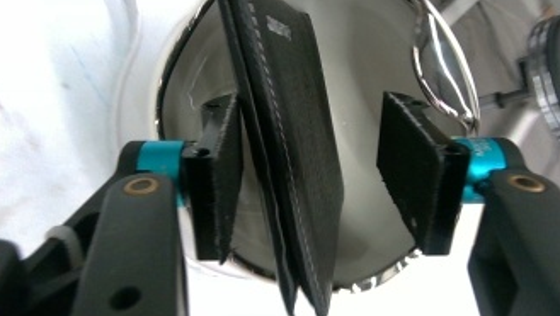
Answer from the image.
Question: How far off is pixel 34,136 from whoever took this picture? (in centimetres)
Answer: 16.5 centimetres

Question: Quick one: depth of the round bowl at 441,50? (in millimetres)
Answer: 134 millimetres

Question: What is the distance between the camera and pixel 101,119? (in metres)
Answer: 0.180 metres

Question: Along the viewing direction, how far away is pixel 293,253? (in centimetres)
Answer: 9.8 centimetres

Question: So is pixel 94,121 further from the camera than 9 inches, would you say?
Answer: No

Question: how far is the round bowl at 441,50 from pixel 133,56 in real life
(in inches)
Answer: 5.5 inches

